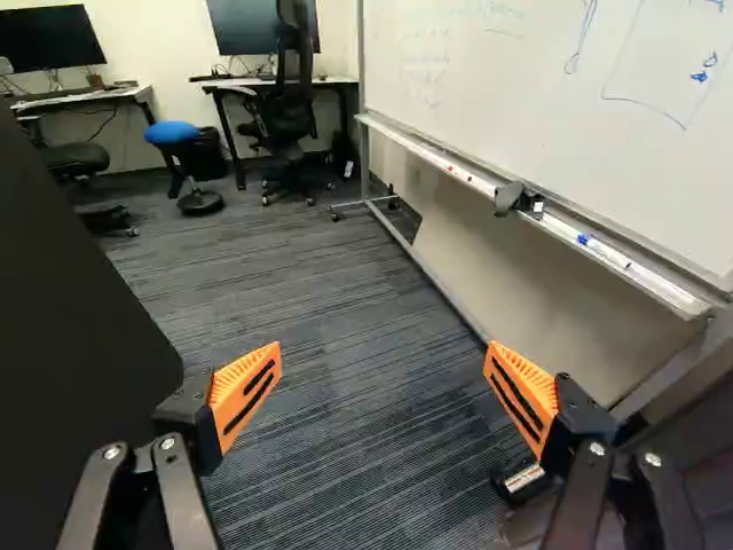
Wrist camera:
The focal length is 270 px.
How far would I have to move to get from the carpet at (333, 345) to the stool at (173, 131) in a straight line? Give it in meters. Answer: ~1.77 m
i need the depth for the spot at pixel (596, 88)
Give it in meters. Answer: ~0.54 m
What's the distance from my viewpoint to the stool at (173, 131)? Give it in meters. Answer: ~1.73 m
